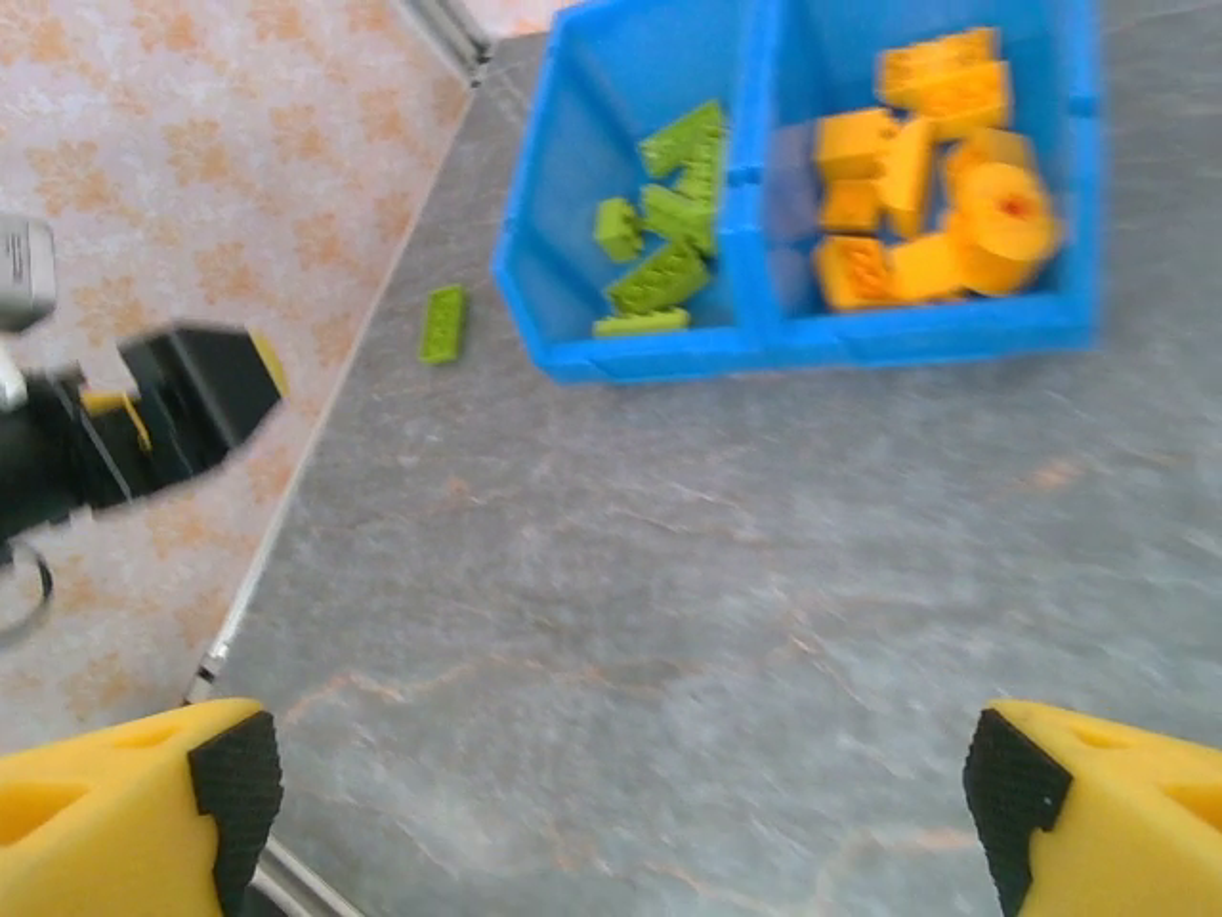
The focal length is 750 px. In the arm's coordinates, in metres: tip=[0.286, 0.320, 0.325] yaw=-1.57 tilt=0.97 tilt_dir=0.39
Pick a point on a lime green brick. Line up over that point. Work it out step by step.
Lime green brick: pixel (673, 276)
Where the gripper would land: (947, 768)
Error right in the picture ~ -0.117 m
Error up in the picture ~ 0.298 m
Picture right, in the arm's axes = (cos(yaw), sin(yaw)) = (cos(-1.57), sin(-1.57)) = (0.001, -1.000)
Picture up, in the arm's axes = (-sin(yaw), cos(yaw)) = (1.000, 0.001)
Move = error right * picture right + error up * picture up = -0.117 * (0.001, -1.000) + 0.298 * (1.000, 0.001) = (0.298, 0.117) m
Goal = tip + move = (0.286, 0.320) + (0.298, 0.117) = (0.584, 0.437) m
Distance to move = sqrt(0.298**2 + 0.117**2) = 0.320 m
Lined up to begin with (within 0.02 m)? 0.320 >= 0.02, so no
